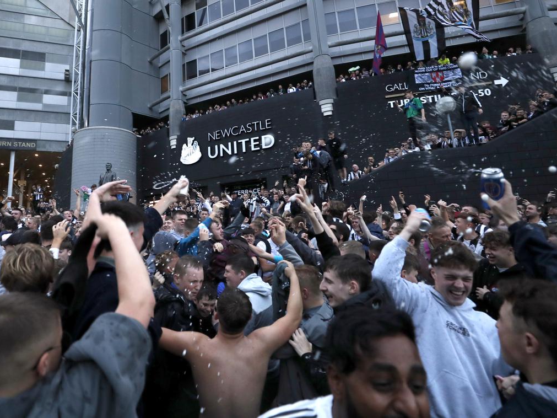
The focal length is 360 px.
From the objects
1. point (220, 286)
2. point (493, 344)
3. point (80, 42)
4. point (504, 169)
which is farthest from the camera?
point (80, 42)

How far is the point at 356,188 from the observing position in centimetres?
1443

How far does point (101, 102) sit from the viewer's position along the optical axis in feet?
86.5

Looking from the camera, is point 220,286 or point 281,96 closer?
point 220,286

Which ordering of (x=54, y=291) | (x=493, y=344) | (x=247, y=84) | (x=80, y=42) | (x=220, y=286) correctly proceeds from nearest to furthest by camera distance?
(x=54, y=291), (x=493, y=344), (x=220, y=286), (x=247, y=84), (x=80, y=42)

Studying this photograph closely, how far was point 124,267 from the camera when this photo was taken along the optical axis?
59.1 inches

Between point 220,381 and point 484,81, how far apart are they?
22030mm

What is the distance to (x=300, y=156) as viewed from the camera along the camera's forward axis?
14.4 meters

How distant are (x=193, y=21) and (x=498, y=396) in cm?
3168

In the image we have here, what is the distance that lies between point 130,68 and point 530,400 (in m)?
31.9

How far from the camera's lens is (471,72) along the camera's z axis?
19.8 metres

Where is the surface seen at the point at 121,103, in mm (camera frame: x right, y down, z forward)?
(-12013, -8018, 26947)

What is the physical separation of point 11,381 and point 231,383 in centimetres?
163

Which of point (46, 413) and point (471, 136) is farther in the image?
point (471, 136)

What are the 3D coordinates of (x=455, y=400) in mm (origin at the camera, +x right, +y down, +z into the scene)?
(1156, 1255, 2394)

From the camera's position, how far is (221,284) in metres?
5.04

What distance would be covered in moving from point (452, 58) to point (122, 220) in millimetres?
25425

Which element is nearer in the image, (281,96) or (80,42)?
(281,96)

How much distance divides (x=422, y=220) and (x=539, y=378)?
1.37 meters

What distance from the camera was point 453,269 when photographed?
8.85 feet

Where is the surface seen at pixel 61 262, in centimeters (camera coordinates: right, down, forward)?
(-219, 54, 353)

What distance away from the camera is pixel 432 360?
99.6 inches

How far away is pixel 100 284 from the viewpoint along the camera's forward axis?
5.77 ft
